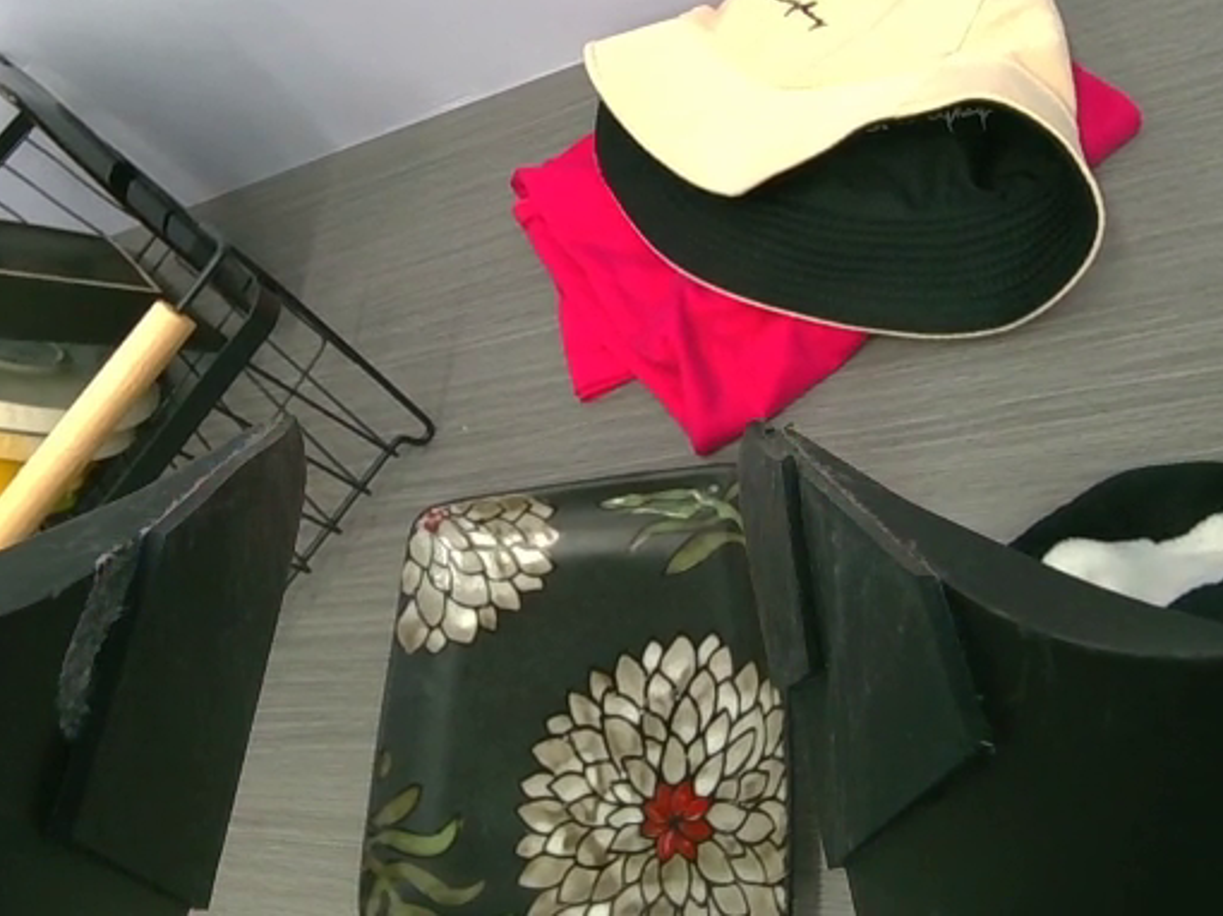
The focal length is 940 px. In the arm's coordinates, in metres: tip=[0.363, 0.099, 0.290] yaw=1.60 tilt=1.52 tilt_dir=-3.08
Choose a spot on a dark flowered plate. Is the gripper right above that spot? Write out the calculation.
Dark flowered plate: at (579, 761)
Going straight down, the gripper lands at: (912, 771)
Gap right in the image ≈ -0.134 m
Gap up in the image ≈ 0.018 m
Image right, in the arm's axes = (cos(yaw), sin(yaw)) = (cos(1.60), sin(1.60)) = (-0.029, 1.000)
Image up, in the arm's axes = (-sin(yaw), cos(yaw)) = (-1.000, -0.029)
Move = gap right × image right + gap up × image up = -0.134 × (-0.029, 1.000) + 0.018 × (-1.000, -0.029) = (-0.014, -0.135) m
Goal = tip + move = (0.363, 0.099) + (-0.014, -0.135) = (0.349, -0.036) m
Distance to move = √((-0.014)² + (-0.135)²) = 0.136 m
Lined up (within 0.02 m)? 0.136 ≥ 0.02, so no
